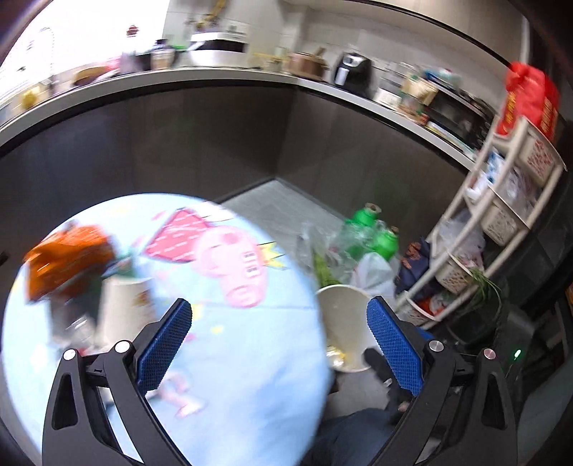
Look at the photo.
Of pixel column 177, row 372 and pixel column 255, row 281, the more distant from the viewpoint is pixel column 255, row 281.
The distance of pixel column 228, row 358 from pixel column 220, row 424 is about 8.3 centimetres.
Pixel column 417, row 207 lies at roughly 107.0 centimetres from the camera.
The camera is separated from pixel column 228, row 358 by 22.7 centimetres.
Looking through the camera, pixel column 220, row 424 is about 16.7 centimetres away.
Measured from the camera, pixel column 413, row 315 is 82.6 centimetres away.
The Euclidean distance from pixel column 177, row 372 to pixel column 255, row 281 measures 16.7 centimetres.
